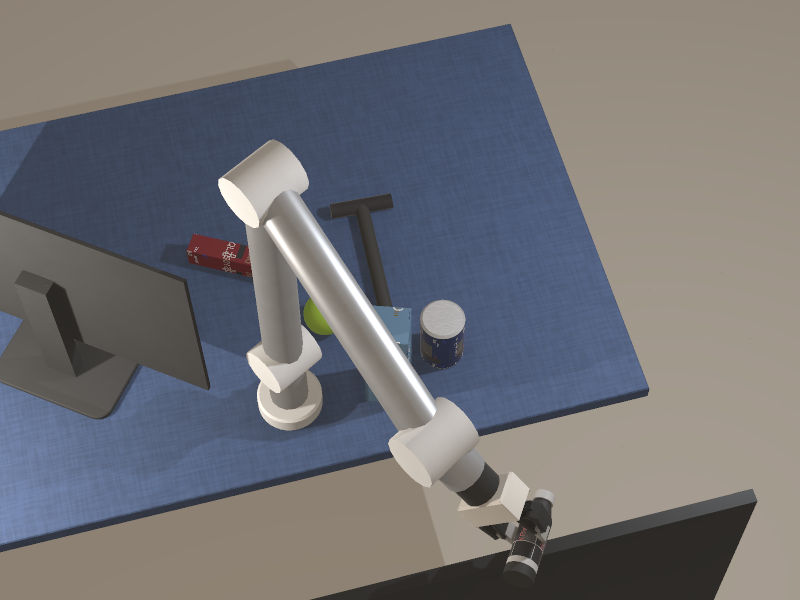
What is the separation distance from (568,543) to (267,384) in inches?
22.56

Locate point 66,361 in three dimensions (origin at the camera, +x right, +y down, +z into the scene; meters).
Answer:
(-0.548, 0.101, 2.742)

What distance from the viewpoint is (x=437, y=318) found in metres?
2.721

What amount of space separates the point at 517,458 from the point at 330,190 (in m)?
1.009

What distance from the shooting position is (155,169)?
3.008 metres

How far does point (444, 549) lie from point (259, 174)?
164.7cm

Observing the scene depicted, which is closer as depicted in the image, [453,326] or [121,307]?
[121,307]

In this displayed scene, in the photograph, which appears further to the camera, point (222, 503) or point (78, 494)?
point (222, 503)

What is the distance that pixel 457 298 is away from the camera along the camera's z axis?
2.868 m

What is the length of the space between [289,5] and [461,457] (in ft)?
8.079

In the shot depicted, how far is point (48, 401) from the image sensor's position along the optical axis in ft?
9.089

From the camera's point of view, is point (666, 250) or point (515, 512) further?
point (666, 250)

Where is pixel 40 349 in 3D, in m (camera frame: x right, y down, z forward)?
(-0.606, 0.083, 2.811)

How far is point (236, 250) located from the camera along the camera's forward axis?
2.871m

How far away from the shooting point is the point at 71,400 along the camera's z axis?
2.762 m

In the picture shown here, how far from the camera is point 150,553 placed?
11.897 feet

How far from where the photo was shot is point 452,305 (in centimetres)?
273.3
